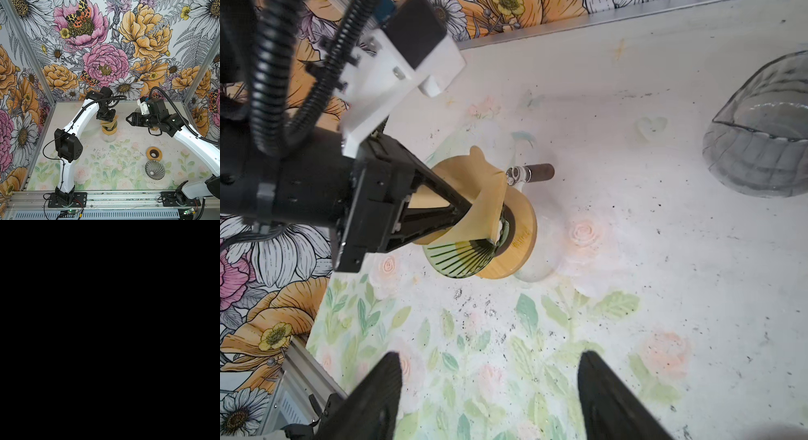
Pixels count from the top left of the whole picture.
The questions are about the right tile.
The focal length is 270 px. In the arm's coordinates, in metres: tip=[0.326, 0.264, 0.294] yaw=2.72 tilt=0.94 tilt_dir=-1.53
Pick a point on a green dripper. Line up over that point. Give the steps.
Green dripper: at (457, 256)
Where the gripper would land: (611, 328)
Error right in the picture ≈ -0.096 m
Error up in the picture ≈ 0.062 m
Picture right, in the arm's axes = (cos(yaw), sin(yaw)) = (cos(2.72), sin(2.72)) = (-0.912, 0.409)
Picture up, in the arm's axes = (-sin(yaw), cos(yaw)) = (-0.409, -0.912)
Move = error right × picture right + error up × picture up = -0.096 × (-0.912, 0.409) + 0.062 × (-0.409, -0.912) = (0.062, -0.096) m
New position = tip + move = (0.326, 0.264) + (0.062, -0.096) = (0.388, 0.168) m
Length of the move = √(0.062² + (-0.096)²) = 0.114 m
Lined up already (within 0.02 m)? 0.114 ≥ 0.02, so no
